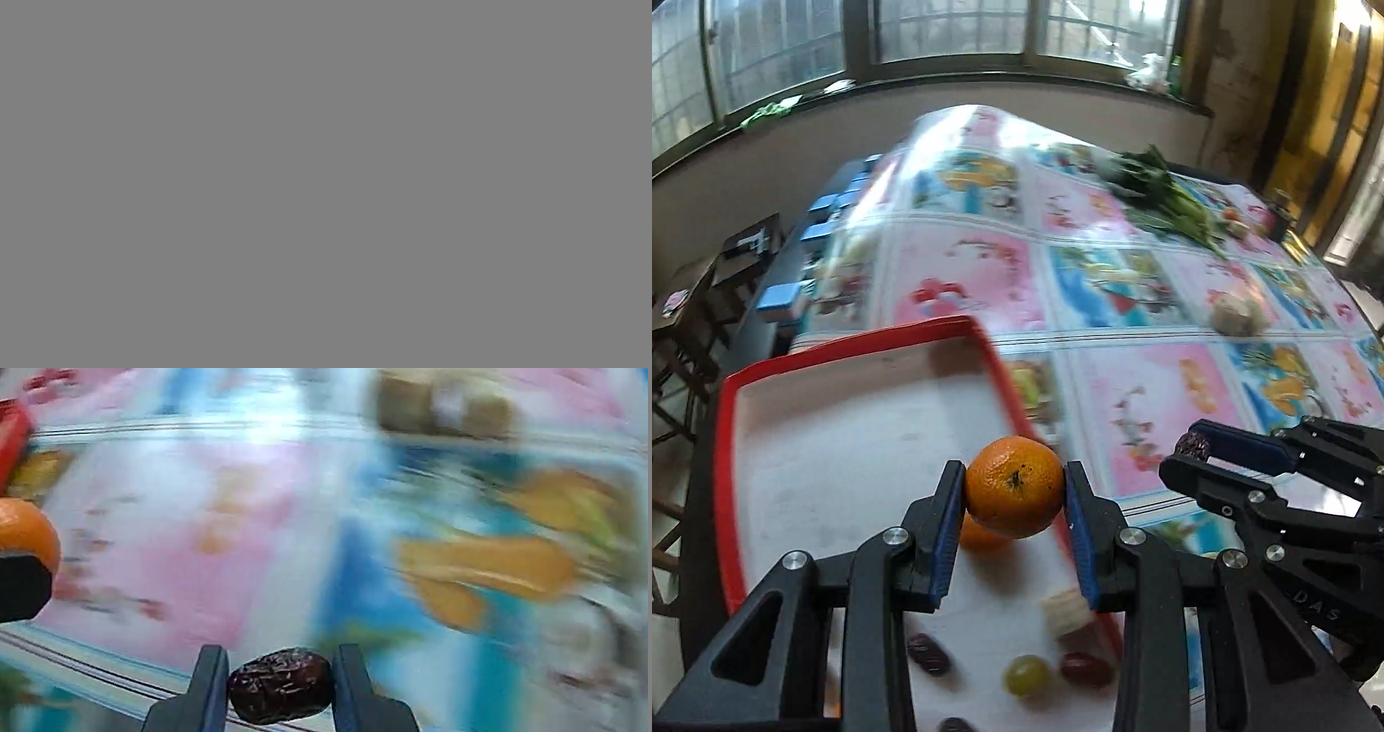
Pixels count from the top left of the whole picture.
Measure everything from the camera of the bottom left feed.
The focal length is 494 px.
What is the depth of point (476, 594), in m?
0.165
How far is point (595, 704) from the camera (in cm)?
12.8
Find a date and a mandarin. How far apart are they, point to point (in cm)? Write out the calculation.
Date: pixel (280, 686), depth ≈ 11.3 cm
Mandarin: pixel (6, 526), depth ≈ 12.1 cm
Gap in the image plane ≈ 8.4 cm
Depth gap = 12.1 − 11.3 = 0.8 cm
Distance = √(gap in the image plane² + depth gap²) = √(8.4² + 0.8²) = 8.4 cm
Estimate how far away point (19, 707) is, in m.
0.183
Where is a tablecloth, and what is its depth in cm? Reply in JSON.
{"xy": [523, 490], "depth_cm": 18.7}
